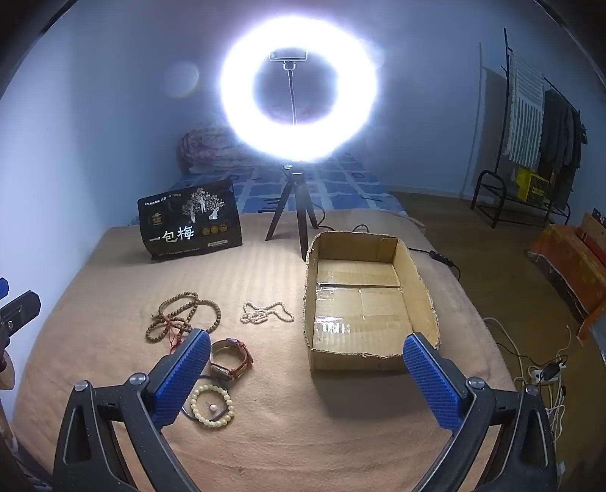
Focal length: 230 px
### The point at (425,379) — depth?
The camera is 8.0 cm from the point at (425,379).

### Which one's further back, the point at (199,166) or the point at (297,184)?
That's the point at (199,166).

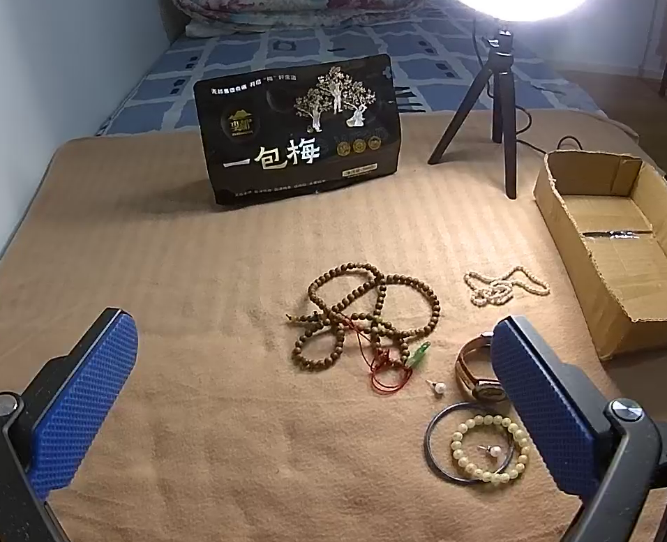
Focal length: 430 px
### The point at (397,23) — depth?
The camera is 108.5 cm from the point at (397,23).

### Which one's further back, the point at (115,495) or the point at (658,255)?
That's the point at (658,255).

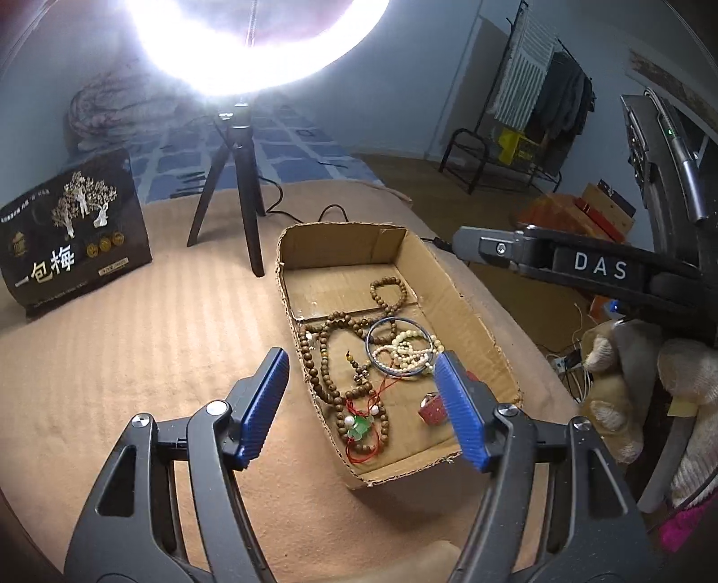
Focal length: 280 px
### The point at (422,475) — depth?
The camera is 19.4 cm from the point at (422,475).

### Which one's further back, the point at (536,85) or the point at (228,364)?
That's the point at (536,85).

